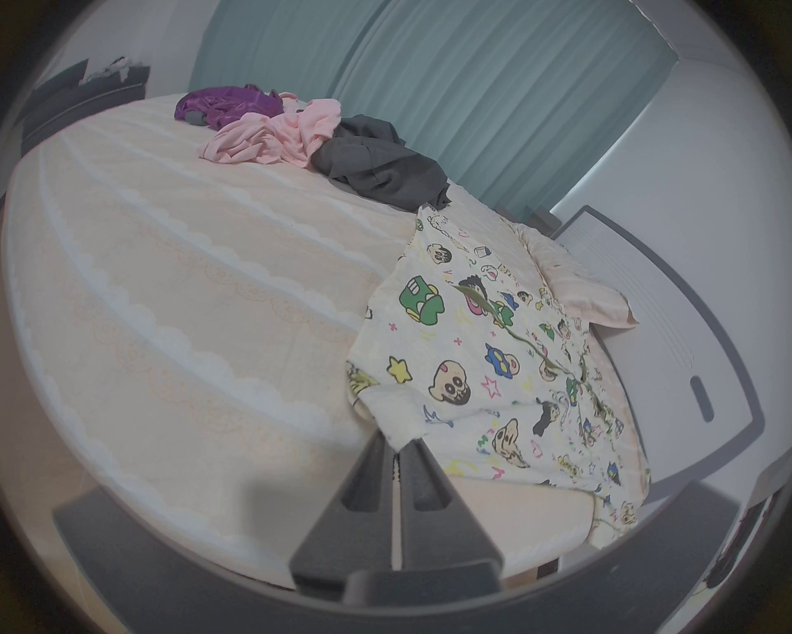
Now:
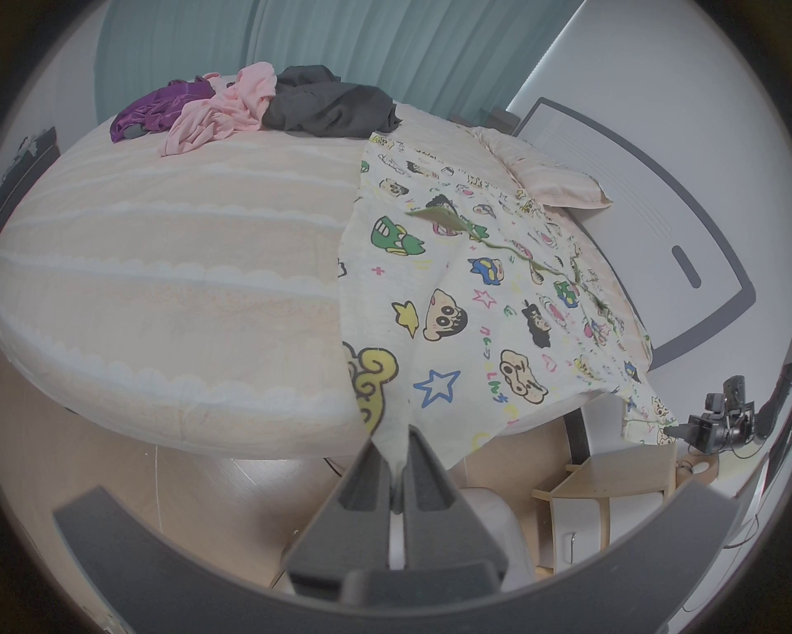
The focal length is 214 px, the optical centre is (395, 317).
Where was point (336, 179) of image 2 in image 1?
[357, 252]
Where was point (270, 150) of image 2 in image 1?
[303, 194]
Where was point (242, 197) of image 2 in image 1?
[243, 241]
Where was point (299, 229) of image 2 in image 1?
[284, 309]
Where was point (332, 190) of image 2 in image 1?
[347, 264]
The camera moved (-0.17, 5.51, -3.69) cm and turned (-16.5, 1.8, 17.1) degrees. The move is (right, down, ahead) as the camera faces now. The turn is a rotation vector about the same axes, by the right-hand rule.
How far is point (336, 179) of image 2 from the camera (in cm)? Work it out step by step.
Match in image 1: (357, 252)
Lens distortion: too large to triangulate
Depth by eye ≈ 22.5 cm
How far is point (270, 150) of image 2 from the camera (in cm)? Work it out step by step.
Match in image 1: (303, 194)
Lens distortion: too large to triangulate
Depth by eye ≈ 21.5 cm
